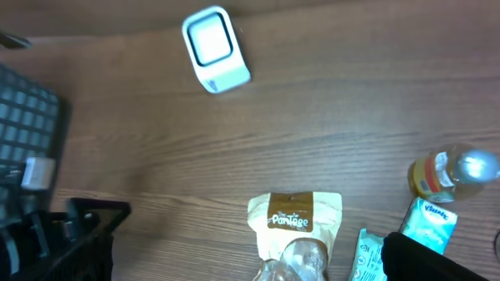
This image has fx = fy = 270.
- how far to the scanner at [213, 48] from the fingertips
I need it in m.
- 0.431 metres
- do i go right to grab the bottle at [448, 174]?
- yes
- Quick sanity check: is the snack bag at [294, 239] closer than 0.17 metres to the end effector tips?
- no
